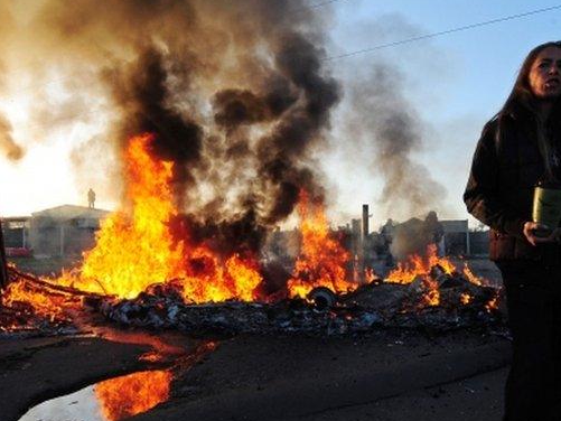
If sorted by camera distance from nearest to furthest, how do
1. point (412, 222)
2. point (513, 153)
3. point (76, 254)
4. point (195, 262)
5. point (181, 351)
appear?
point (513, 153) < point (181, 351) < point (195, 262) < point (412, 222) < point (76, 254)

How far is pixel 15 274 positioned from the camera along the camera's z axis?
12008 millimetres

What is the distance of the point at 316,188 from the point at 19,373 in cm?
1245

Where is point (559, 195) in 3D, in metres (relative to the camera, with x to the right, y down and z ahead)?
(1.11, -0.06, 2.26)

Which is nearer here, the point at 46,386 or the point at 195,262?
the point at 46,386

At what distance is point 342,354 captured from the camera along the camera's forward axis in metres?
6.29

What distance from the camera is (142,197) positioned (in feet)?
47.5

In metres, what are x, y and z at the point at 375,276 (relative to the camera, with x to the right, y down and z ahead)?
(3.10, 2.15, 18.34)

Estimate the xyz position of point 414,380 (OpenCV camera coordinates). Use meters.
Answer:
(1.22, 1.55, 5.13)

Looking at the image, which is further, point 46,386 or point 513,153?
point 46,386

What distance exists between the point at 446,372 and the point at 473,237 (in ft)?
63.5

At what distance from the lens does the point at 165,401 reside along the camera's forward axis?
4670mm

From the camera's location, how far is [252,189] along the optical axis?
1674 centimetres

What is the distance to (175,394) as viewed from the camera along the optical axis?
489cm

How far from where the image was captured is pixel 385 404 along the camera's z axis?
4.48m

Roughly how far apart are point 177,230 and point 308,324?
287 inches

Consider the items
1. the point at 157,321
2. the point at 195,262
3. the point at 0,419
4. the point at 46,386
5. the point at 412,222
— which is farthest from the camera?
the point at 412,222

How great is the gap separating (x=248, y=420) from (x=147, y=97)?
13306mm

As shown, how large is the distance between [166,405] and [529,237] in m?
3.22

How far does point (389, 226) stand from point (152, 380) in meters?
18.8

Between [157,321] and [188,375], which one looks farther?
[157,321]

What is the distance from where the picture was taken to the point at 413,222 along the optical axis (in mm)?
22332

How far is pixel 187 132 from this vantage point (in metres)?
16.3
